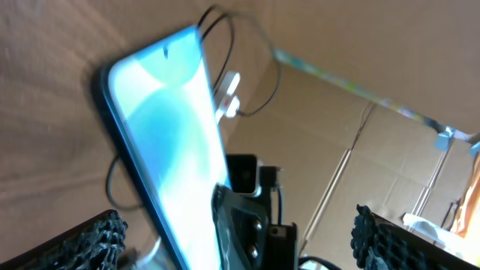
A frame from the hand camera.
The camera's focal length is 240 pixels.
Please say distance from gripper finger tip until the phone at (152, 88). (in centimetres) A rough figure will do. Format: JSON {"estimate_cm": 6}
